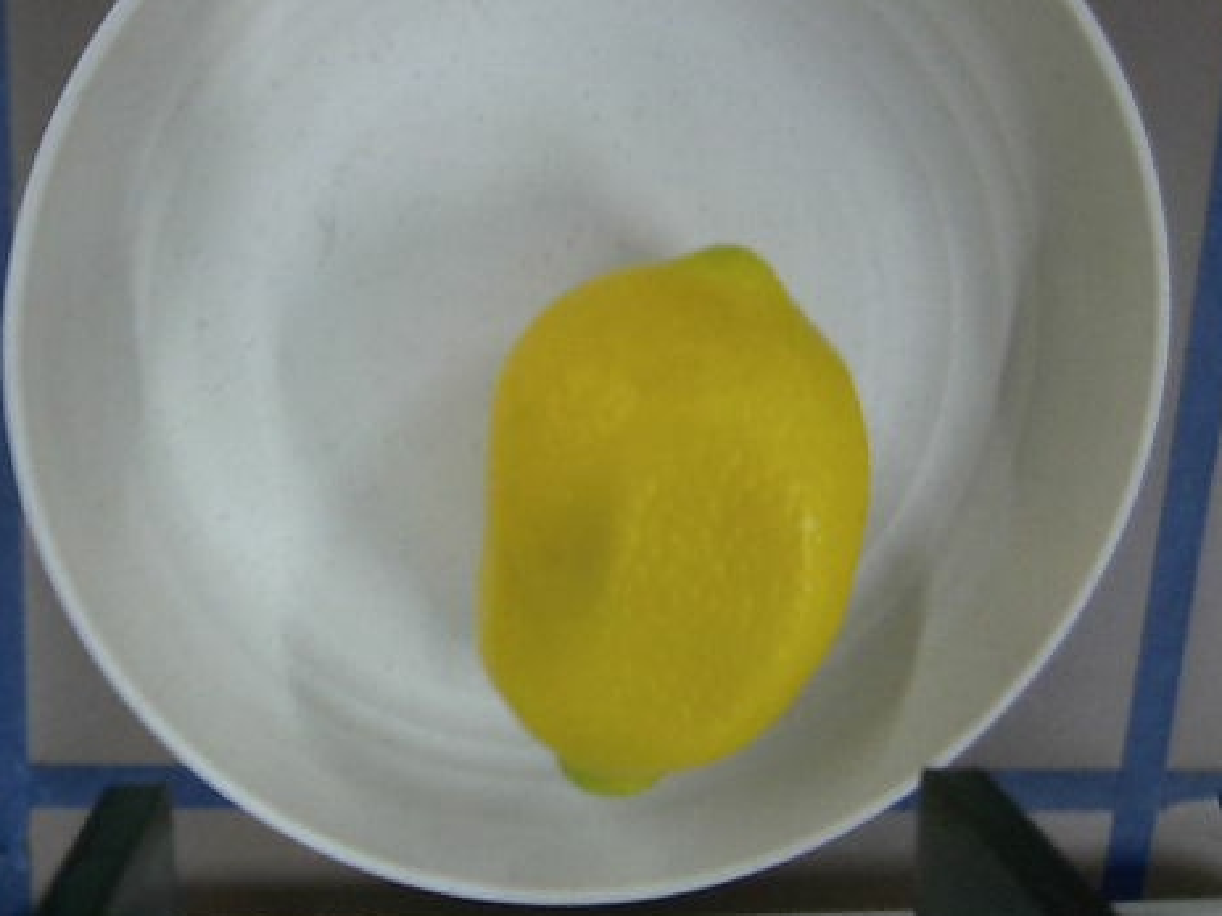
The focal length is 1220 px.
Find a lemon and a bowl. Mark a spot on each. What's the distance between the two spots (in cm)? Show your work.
Lemon: pixel (695, 545), depth ≈ 20.4 cm
Bowl: pixel (550, 17), depth ≈ 21.4 cm
Difference across the image ≈ 9.4 cm
Depth difference = 21.4 - 20.4 = 1.0 cm
Total distance = sqrt(difference across the image^2 + depth difference^2) = sqrt(9.4^2 + 1.0^2) = 9.5 cm
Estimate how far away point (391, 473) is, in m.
0.231
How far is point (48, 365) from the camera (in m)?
0.212
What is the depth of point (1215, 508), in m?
0.245
